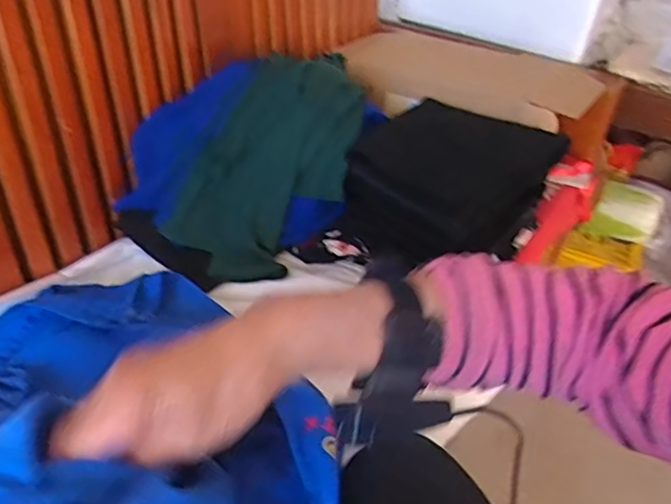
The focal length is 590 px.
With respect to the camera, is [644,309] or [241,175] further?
[241,175]

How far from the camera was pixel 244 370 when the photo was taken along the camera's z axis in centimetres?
30.5

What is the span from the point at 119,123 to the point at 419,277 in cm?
61.1

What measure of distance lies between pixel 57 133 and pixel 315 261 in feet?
1.240

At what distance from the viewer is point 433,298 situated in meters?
0.345

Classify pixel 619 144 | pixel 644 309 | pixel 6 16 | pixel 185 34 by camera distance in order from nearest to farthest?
pixel 644 309 → pixel 6 16 → pixel 185 34 → pixel 619 144

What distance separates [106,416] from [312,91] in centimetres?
61.0

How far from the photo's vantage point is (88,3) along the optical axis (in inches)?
29.30

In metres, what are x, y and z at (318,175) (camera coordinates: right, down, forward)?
(-0.024, -0.105, 0.816)

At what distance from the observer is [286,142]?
2.609 ft

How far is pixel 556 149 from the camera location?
921mm

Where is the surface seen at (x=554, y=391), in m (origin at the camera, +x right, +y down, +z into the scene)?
(0.136, 0.087, 0.369)

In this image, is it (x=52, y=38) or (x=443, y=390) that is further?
(x=52, y=38)

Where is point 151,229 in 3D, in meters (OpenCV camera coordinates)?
(-0.255, -0.031, 0.824)

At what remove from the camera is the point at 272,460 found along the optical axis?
1.676 ft

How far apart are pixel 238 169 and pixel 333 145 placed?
0.440 ft

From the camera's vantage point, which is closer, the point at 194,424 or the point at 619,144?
the point at 194,424

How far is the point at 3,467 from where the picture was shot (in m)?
0.265

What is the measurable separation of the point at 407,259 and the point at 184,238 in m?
0.316

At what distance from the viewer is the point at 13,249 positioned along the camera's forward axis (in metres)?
0.733

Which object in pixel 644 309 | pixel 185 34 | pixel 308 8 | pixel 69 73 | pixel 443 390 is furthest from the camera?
pixel 308 8

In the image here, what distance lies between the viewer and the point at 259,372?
1.019ft

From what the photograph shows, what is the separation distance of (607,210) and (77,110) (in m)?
1.266
